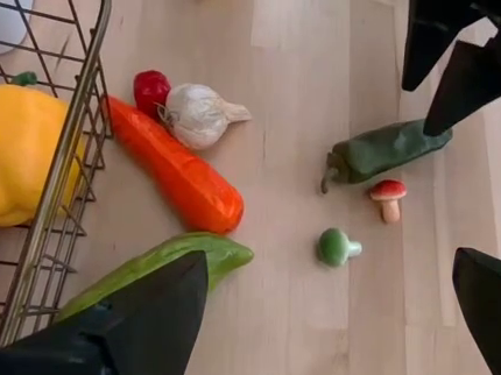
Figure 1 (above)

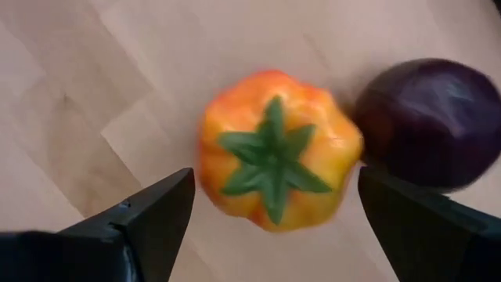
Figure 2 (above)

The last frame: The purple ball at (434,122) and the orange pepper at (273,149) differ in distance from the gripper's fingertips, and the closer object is the orange pepper.
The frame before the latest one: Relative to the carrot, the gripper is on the right.
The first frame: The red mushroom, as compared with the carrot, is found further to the right in the image.
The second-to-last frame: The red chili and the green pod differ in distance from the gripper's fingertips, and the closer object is the green pod.
